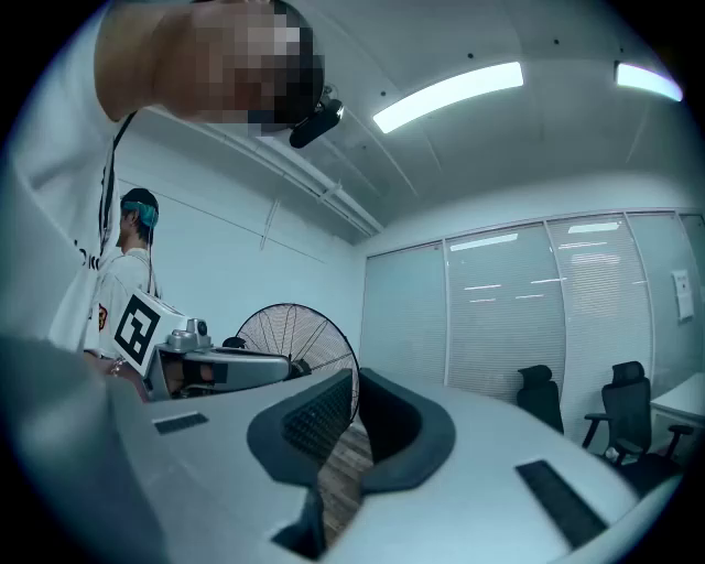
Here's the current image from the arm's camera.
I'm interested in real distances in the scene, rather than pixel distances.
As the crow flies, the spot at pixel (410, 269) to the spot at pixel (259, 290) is 1665mm.
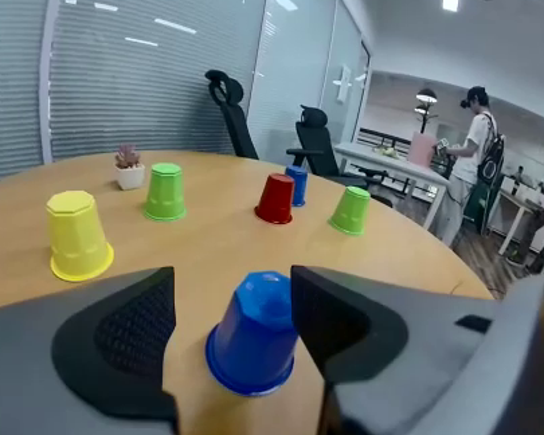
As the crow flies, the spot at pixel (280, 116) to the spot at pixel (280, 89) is 215mm.
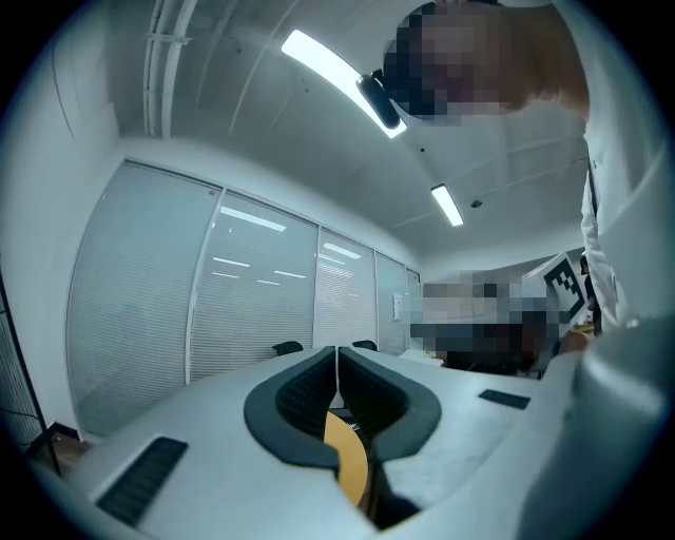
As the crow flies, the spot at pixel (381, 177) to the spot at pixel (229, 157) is 2265mm.
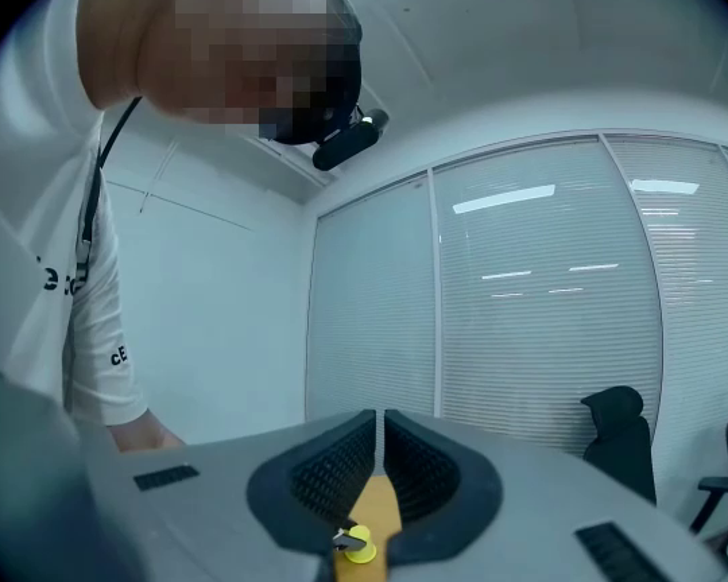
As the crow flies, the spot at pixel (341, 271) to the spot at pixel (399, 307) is 574mm.
